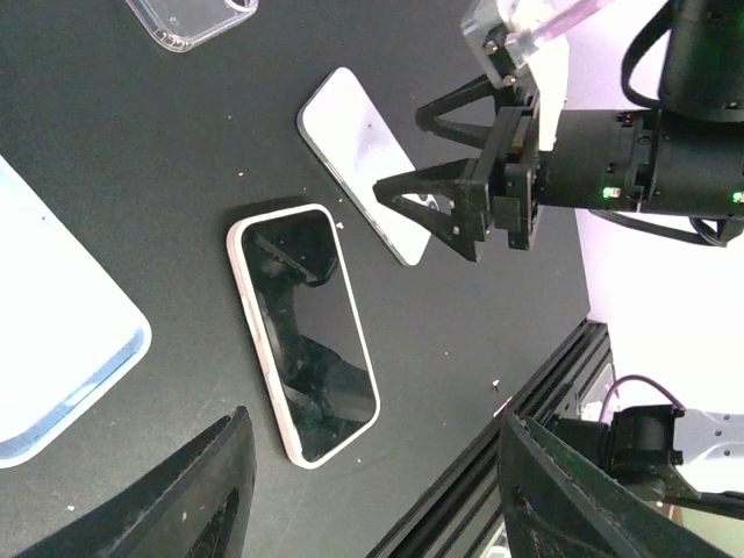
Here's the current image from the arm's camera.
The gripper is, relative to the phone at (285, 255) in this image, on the right.
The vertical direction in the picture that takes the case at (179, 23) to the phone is down.
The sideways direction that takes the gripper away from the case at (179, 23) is right.
